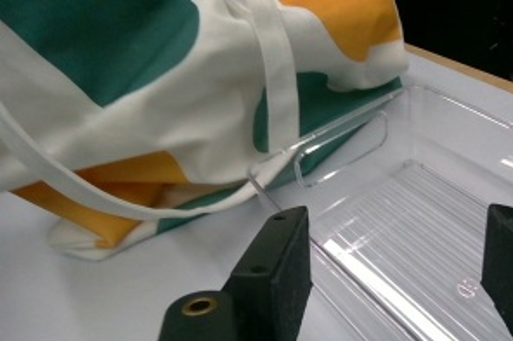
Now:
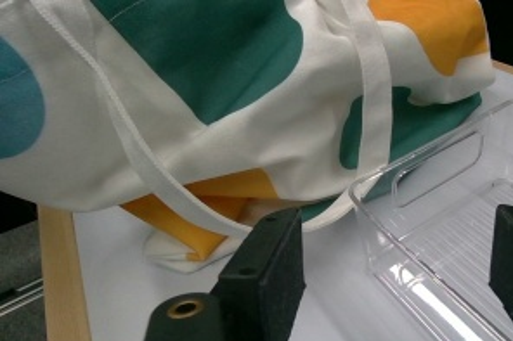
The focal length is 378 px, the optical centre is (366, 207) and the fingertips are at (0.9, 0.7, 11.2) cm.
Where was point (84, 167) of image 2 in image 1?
out of view
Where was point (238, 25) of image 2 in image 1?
[131, 5]
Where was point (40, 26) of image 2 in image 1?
out of view
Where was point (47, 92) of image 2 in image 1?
out of view
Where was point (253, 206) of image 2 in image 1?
[169, 192]
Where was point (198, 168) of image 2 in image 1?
[94, 152]
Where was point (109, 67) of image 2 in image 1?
out of view
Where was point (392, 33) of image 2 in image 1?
[295, 18]
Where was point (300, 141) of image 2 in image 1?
[205, 124]
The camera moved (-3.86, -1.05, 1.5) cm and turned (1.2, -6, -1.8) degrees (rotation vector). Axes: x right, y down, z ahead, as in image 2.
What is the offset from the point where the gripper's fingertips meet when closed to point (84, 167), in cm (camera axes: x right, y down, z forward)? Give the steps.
Same point in image 1: out of view, so can't triangulate
Estimated depth: about 21.5 cm
Right of the camera: about -16.3 cm
Down from the camera: about -2.3 cm
Offset = (right, down, depth) - fingertips = (-16.3, -2.3, 21.5) - (0.9, 0.7, 11.2) = (-17.2, -3.0, 10.3) cm
Would the fingertips close on that exact spot? no
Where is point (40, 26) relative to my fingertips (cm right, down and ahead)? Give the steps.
Same point in image 1: out of view, so can't triangulate
Estimated depth: about 17.4 cm
Right of the camera = (x - centre x) * depth / focal length = (40 - 366) * 17.4 / 378 = -15.0 cm
Down from the camera = (y - centre y) * depth / focal length = (26 - 207) * 17.4 / 378 = -8.3 cm
Offset = (right, down, depth) - fingertips = (-15.0, -8.3, 17.4) - (0.9, 0.7, 11.2) = (-15.9, -9.0, 6.2) cm
Would the fingertips close on that exact spot? no
